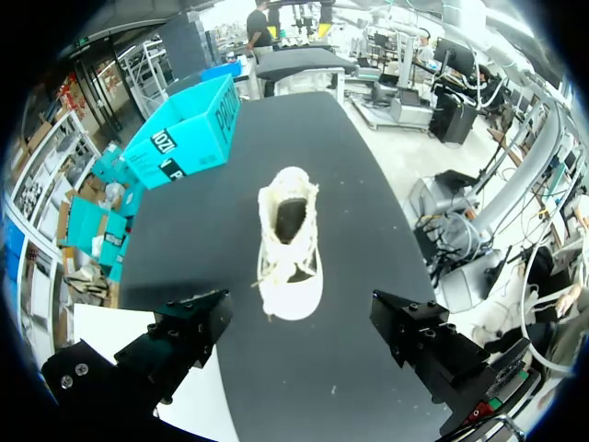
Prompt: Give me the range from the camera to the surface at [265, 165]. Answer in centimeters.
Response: 44.6 centimeters

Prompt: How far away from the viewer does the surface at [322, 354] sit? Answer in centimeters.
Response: 24.3 centimeters

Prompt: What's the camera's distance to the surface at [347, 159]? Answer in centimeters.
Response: 43.8 centimeters

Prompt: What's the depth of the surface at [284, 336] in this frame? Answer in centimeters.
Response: 26.0 centimeters

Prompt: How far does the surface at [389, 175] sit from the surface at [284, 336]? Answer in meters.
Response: 1.428 meters

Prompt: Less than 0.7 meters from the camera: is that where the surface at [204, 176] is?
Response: yes

